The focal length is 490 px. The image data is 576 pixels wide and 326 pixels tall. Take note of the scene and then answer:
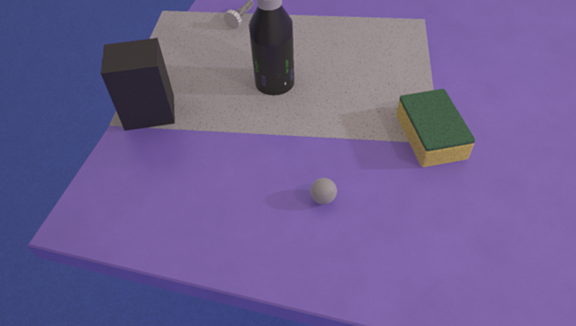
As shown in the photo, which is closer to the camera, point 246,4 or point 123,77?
point 123,77

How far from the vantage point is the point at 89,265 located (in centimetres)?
52.5

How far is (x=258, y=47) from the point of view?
60.9cm

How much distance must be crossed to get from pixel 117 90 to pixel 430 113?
14.69 inches

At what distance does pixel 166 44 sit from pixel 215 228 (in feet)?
1.136

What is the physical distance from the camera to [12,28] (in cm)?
206.7

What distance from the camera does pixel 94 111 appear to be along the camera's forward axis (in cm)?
172.4

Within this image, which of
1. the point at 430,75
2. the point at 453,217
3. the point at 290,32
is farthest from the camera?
the point at 430,75

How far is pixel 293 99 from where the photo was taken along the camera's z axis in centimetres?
65.9

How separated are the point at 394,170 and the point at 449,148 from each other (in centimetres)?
6.7

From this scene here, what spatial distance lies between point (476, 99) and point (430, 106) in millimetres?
96

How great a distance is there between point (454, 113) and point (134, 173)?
0.388m

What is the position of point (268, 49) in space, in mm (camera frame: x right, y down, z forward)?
(-24, -140, 606)

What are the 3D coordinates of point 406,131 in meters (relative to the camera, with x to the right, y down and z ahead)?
(0.146, -0.039, 0.603)

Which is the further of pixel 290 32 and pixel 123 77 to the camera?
pixel 290 32

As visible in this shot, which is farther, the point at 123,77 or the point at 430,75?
the point at 430,75

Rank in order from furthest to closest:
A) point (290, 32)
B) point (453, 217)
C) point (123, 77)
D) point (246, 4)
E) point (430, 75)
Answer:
point (246, 4) → point (430, 75) → point (290, 32) → point (123, 77) → point (453, 217)

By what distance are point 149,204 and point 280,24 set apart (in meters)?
0.262

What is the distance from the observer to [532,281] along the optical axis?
1.580ft

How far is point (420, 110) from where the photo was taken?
0.588 metres

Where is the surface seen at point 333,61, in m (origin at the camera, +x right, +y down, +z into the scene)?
(0.065, -0.146, 0.707)

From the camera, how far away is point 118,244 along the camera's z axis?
0.524 m

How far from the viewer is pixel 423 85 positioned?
667 mm
